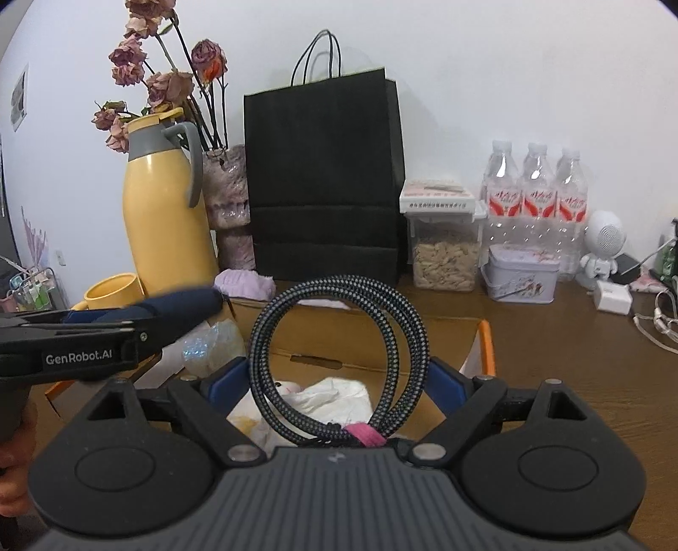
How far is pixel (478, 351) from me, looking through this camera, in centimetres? 23.3 centimetres.
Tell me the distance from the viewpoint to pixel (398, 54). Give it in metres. 0.427 metres.
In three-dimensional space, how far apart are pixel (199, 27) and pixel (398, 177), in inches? 23.3 inches.
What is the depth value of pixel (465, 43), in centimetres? 38.0 centimetres.
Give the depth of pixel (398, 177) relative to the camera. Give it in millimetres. 440 millimetres.
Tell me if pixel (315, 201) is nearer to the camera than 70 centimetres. Yes.
